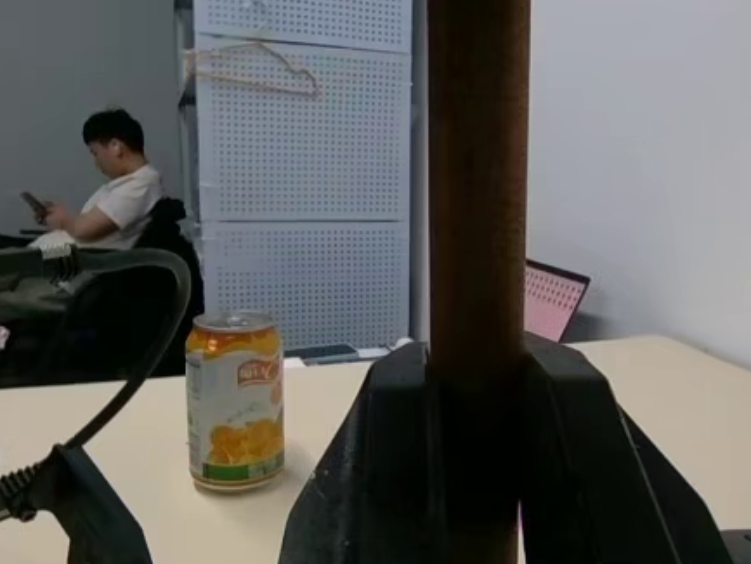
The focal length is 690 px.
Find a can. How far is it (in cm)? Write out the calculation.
Pixel: (231, 354)
Edges: (233, 313), (236, 490)
Span in pixels = √((236 − 233)² + (490 − 313)²) = 177 px
Actual span ≈ 11.6 cm
Distance = focal length × actual span ÷ span in pixels = 690 × 11.6 ÷ 177 = 45.2 cm
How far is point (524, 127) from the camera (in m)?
0.080
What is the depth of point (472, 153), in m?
0.078
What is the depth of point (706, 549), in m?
0.062
